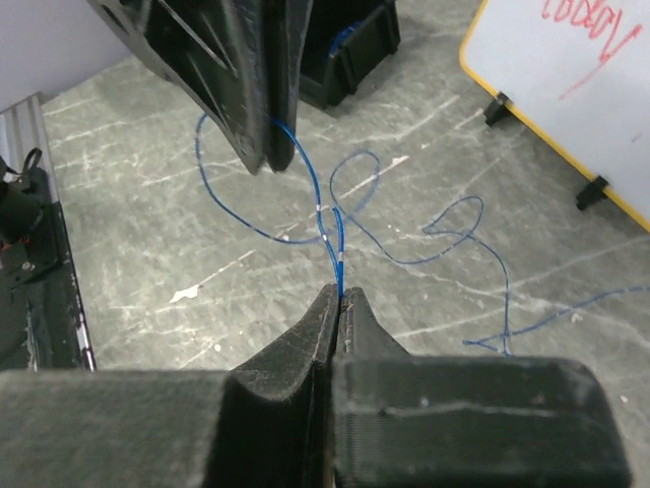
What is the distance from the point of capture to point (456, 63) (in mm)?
581

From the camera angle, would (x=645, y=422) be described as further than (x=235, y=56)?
Yes

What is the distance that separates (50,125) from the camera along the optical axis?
0.761m

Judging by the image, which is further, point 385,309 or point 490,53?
point 490,53

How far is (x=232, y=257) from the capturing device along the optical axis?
532 mm

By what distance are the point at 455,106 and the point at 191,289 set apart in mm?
393

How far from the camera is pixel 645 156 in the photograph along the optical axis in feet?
1.241

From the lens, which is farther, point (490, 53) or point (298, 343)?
point (490, 53)

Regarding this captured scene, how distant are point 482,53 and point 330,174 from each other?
234mm

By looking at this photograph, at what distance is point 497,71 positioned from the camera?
499 mm

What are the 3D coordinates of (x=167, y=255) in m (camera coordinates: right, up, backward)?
(-0.193, -0.014, -0.561)

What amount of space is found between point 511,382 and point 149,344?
529 millimetres

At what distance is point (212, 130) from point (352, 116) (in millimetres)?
207

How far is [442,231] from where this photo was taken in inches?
18.52

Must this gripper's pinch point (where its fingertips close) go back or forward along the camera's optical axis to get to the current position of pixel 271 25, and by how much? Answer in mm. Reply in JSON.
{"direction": "forward", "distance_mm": 21}

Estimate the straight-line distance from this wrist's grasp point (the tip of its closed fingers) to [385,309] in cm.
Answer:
30.8

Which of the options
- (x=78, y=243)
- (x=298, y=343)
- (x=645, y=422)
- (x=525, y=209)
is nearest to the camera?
(x=298, y=343)

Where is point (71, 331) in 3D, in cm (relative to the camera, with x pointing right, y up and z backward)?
(-29.8, -10.4, -54.4)

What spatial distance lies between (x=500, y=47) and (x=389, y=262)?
11.10 inches

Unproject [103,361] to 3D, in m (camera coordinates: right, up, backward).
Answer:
(-0.247, -0.131, -0.513)

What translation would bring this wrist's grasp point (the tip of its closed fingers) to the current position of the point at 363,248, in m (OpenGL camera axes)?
(0.036, 0.013, -0.338)

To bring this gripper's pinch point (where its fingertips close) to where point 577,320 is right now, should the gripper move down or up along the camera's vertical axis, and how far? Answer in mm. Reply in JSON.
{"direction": "down", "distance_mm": 53}

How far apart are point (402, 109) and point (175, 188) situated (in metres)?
0.322

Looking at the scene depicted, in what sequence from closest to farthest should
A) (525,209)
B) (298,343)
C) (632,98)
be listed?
(298,343)
(632,98)
(525,209)

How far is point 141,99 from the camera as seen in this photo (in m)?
0.727

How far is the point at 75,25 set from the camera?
0.758 meters

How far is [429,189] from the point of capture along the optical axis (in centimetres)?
50.1
